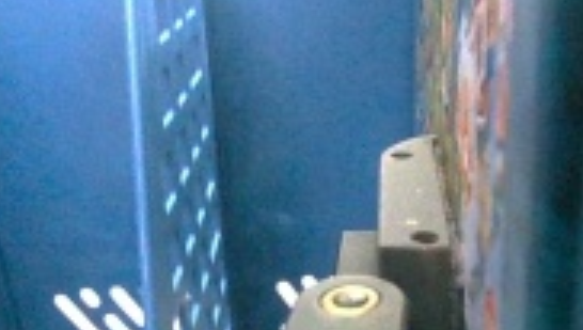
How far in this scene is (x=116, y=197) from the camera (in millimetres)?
263

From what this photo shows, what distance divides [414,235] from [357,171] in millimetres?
161

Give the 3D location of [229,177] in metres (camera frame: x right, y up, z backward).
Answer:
(-0.021, -0.005, -0.260)

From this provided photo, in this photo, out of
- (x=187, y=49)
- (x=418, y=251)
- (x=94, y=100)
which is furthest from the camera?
(x=94, y=100)

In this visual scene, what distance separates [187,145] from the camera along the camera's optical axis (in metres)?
0.203

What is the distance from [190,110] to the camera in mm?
208

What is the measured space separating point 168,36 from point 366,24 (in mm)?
76

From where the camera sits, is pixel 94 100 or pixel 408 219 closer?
pixel 408 219

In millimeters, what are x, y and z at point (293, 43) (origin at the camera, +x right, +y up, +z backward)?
(2, 40, -240)

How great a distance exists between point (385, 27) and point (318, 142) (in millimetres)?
47

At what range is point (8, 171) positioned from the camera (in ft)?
0.851

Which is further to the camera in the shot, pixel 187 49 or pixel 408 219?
pixel 187 49

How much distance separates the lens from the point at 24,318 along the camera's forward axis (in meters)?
0.281

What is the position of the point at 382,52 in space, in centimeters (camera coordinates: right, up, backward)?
(3.2, 3.8, -23.8)

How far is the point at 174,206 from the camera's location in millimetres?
181

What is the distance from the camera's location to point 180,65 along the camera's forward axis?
198 mm

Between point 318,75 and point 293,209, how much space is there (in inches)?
2.04

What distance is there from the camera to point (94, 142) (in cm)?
25.5

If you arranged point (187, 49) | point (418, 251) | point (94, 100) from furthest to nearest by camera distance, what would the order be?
point (94, 100), point (187, 49), point (418, 251)

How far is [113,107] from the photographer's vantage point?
0.821 ft

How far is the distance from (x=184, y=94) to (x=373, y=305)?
0.133m

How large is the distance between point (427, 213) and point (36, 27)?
0.180 meters
